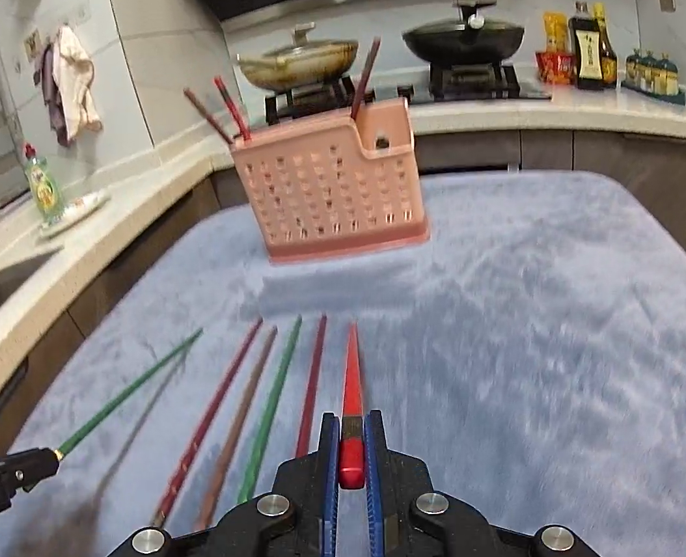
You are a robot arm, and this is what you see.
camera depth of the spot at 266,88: 38.5 in.
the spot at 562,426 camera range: 8.0 in.
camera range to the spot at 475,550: 2.2 in.
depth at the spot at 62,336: 18.2 in.
